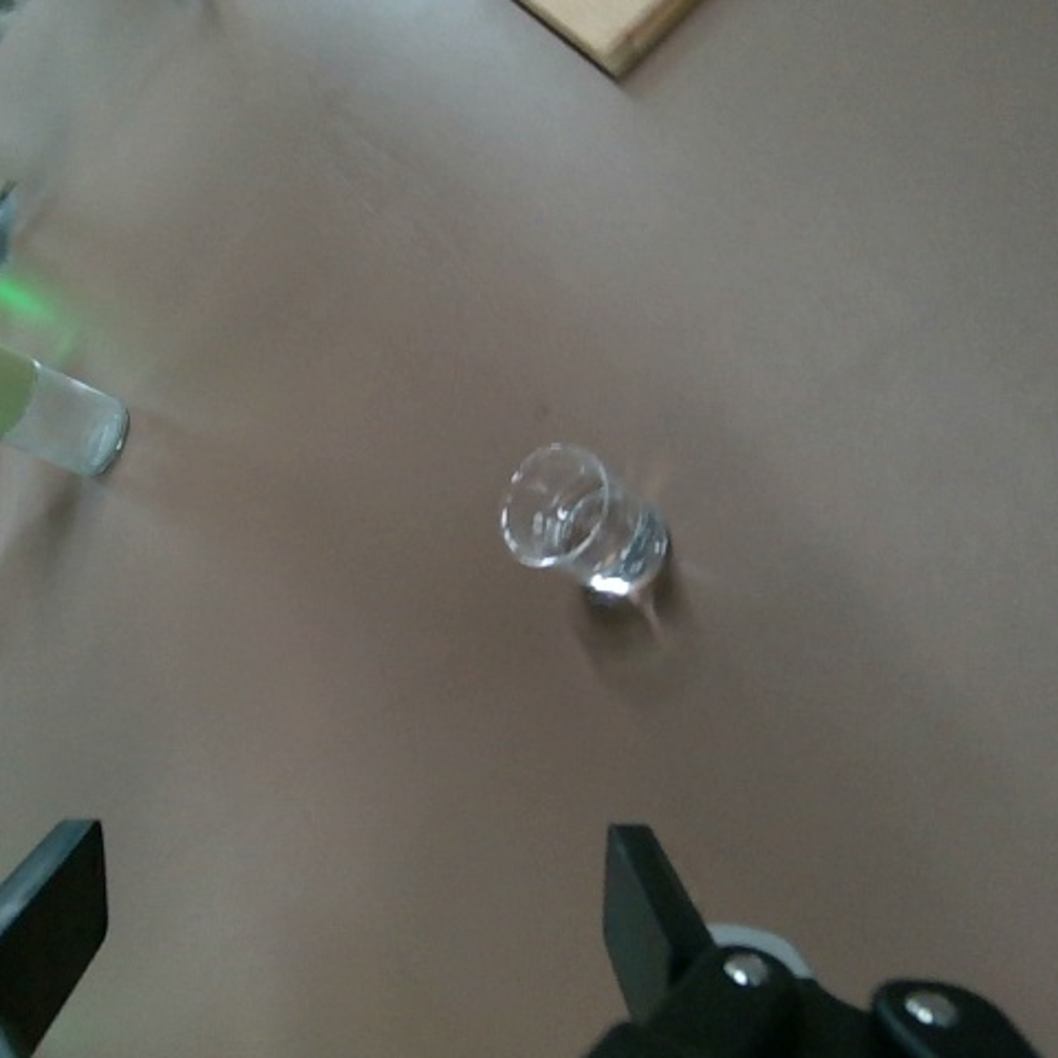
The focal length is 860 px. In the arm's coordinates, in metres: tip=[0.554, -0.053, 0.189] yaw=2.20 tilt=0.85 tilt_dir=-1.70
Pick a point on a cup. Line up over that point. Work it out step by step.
Cup: at (598, 549)
Going straight down, the gripper lands at: (737, 868)
Error right in the picture ≈ -0.030 m
Error up in the picture ≈ 0.126 m
Picture right, in the arm's axes = (cos(yaw), sin(yaw)) = (cos(2.20), sin(2.20)) = (-0.589, 0.808)
Picture up, in the arm's axes = (-sin(yaw), cos(yaw)) = (-0.808, -0.589)
Move = error right × picture right + error up × picture up = -0.030 × (-0.589, 0.808) + 0.126 × (-0.808, -0.589) = (-0.084, -0.098) m
New position = tip + move = (0.554, -0.053) + (-0.084, -0.098) = (0.470, -0.151) m
Length of the move = √((-0.084)² + (-0.098)²) = 0.129 m
Lined up already (within 0.02 m)? 0.129 ≥ 0.02, so no
